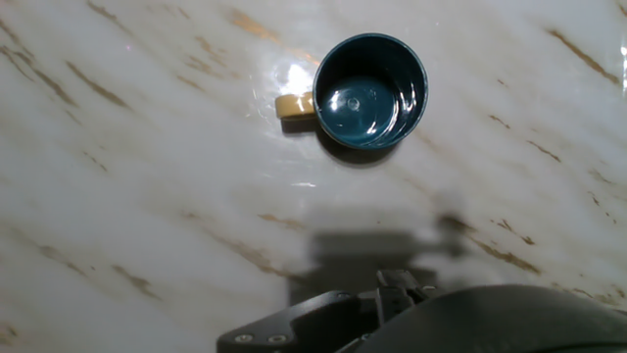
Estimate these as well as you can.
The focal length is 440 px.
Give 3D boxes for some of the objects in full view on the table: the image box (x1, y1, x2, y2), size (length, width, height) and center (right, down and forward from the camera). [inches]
- teal mug: [275, 33, 428, 150], [4.1, 3.1, 3.8], [1.3, -2.7, 14.7] in

